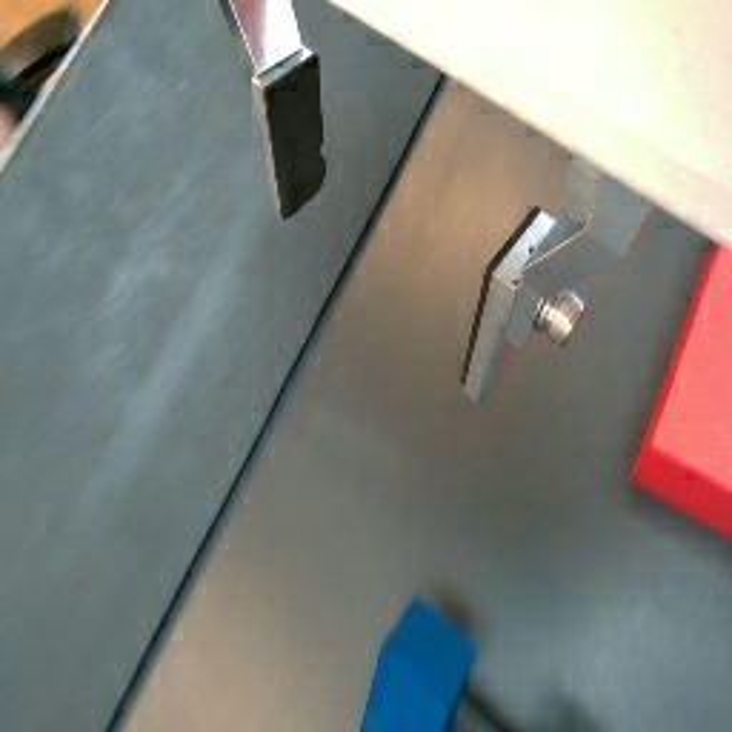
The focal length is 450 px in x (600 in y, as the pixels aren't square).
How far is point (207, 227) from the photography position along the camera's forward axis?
316mm

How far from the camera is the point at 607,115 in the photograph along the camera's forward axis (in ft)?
0.18

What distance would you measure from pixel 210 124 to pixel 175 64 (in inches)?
1.46

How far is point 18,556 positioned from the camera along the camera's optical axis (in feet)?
0.92

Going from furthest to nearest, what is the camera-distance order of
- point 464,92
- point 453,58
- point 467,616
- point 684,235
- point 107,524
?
point 464,92, point 107,524, point 684,235, point 467,616, point 453,58

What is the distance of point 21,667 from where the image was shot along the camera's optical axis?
0.926ft

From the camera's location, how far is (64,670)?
0.950ft

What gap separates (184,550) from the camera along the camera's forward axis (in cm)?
31.2

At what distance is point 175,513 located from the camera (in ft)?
1.02

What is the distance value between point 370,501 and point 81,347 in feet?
0.67

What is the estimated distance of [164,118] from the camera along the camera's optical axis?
0.31m

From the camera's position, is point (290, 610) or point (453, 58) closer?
point (453, 58)

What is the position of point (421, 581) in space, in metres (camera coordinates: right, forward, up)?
(0.038, 0.266, -0.097)

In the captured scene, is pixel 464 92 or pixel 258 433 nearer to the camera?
pixel 258 433

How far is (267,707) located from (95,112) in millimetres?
310

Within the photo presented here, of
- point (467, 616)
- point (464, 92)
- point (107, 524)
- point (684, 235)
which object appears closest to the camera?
point (467, 616)

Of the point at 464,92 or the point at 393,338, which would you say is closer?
the point at 393,338

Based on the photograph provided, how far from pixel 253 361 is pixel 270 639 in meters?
0.14

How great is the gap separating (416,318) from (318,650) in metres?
0.18

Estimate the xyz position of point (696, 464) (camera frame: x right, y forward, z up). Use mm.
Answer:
(148, 193, -33)

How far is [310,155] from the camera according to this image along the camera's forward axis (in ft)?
0.52

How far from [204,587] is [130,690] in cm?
7.3

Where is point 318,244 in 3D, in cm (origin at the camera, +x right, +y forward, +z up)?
(-3.0, 34.1, 6.9)
